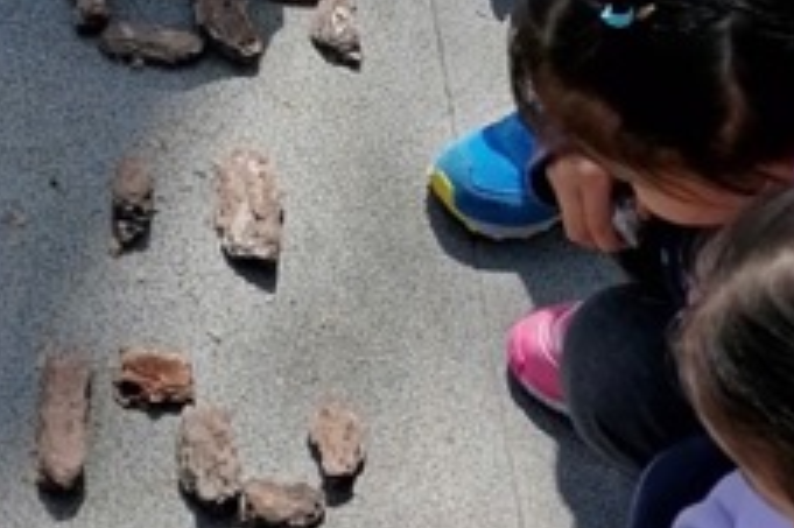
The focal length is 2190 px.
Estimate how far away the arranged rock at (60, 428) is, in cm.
209.2
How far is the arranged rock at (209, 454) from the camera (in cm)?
210.5
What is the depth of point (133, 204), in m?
2.29
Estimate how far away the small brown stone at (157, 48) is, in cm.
244.7
